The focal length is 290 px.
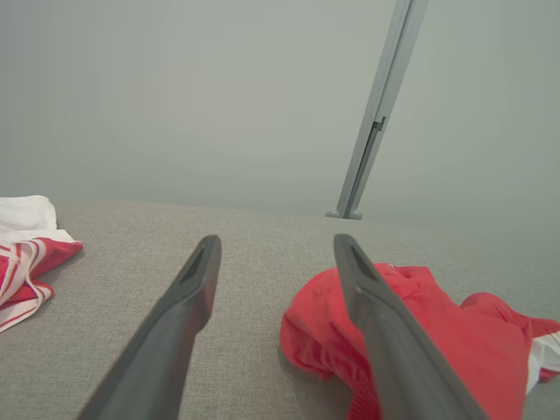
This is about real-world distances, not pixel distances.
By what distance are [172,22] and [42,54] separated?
0.843ft

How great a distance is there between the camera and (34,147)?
0.616 m

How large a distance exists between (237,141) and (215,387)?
1.797 ft

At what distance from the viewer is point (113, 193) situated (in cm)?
69.2

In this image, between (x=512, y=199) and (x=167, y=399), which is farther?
(x=512, y=199)

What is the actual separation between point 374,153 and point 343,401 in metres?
0.636

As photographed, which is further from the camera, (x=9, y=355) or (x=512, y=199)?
(x=512, y=199)

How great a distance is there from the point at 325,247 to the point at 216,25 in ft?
1.565

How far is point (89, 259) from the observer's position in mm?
304

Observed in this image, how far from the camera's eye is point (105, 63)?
0.556m

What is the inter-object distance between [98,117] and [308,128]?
0.458 m

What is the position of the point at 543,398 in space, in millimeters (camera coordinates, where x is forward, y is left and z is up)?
(240, -230, -165)

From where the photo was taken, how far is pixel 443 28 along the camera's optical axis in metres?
0.614

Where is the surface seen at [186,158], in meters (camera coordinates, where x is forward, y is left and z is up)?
(0.678, 0.218, 0.120)

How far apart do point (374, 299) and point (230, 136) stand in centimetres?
63.5

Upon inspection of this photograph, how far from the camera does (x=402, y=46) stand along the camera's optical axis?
0.629 meters

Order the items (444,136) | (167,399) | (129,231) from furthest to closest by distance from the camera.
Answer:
(444,136) > (129,231) > (167,399)

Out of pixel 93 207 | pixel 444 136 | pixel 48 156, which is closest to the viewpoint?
pixel 93 207

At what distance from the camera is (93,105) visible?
59.2 cm

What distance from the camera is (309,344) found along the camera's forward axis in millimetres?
199

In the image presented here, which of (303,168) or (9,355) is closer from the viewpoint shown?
(9,355)

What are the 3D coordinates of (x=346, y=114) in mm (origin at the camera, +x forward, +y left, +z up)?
(678, -158, 224)

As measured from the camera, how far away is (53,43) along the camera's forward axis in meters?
0.525
